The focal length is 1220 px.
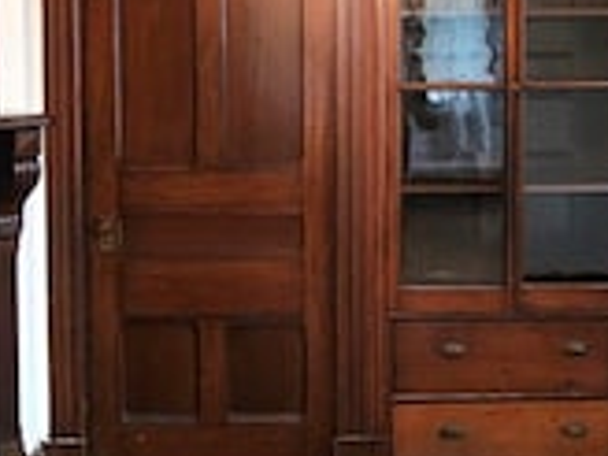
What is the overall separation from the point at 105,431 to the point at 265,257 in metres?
0.76

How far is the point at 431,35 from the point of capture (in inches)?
150

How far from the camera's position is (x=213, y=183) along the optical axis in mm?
3865

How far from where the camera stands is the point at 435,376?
3.91 meters

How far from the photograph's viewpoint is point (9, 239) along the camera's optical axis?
3.60 m

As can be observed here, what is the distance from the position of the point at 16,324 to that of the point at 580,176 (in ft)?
5.87

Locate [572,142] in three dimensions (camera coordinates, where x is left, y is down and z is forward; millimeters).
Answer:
(-867, -274, 3842)

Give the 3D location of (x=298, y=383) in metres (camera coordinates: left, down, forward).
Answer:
(0.01, 0.49, 3.97)

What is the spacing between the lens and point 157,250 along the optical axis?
3.93 m

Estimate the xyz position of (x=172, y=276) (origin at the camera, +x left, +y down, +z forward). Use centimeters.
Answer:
(41, 15, 393)

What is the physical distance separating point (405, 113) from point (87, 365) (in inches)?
50.8

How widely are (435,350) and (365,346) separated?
0.23 m

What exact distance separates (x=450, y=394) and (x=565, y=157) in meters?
0.84

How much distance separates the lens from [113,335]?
13.0ft

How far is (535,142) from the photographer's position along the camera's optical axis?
12.6ft

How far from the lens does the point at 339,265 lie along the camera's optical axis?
3871 millimetres

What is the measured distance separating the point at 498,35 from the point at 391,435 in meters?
1.32

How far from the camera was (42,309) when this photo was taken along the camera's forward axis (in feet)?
12.9
